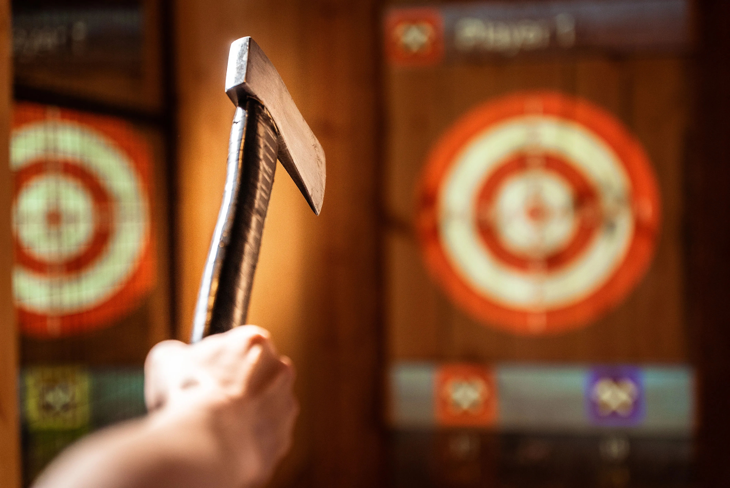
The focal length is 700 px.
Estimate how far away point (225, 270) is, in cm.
55.4
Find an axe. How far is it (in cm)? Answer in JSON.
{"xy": [252, 184], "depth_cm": 56.2}
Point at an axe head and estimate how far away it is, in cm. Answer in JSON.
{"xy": [282, 113], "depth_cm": 59.5}
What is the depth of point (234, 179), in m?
0.562
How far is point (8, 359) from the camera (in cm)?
83.4
